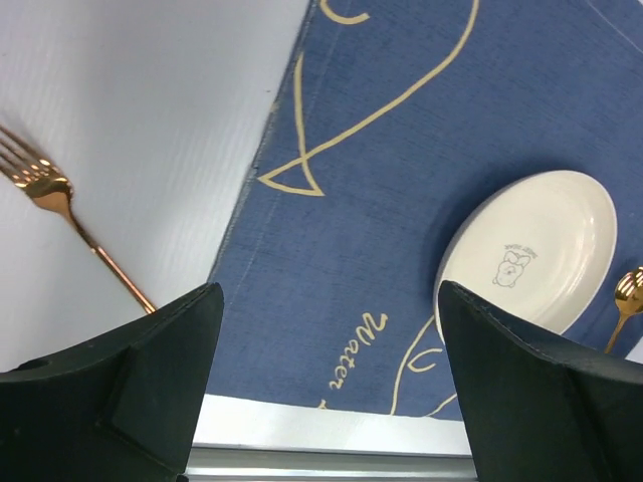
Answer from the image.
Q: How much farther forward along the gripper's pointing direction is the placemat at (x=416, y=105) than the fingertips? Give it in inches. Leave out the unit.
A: 7
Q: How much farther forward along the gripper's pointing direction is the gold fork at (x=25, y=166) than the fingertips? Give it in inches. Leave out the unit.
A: 4
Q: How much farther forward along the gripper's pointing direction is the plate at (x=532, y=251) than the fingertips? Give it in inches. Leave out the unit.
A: 6
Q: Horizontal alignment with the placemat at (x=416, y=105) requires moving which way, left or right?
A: right
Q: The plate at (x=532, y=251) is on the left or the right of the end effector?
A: right
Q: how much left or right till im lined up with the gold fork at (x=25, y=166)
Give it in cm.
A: 17 left
